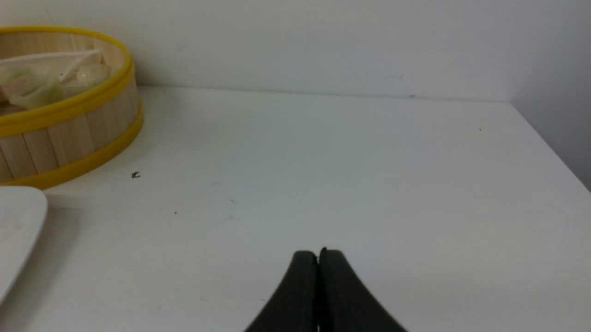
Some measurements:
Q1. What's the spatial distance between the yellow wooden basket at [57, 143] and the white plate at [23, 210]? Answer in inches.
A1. I get 2.7 in.

